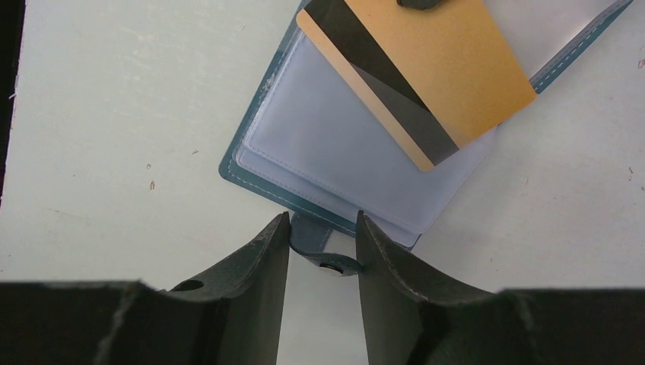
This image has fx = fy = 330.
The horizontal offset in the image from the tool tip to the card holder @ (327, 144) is 0.1 inches right.
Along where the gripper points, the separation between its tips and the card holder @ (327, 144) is 0.7 inches.
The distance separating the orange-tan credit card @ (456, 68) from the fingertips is 3.3 inches.
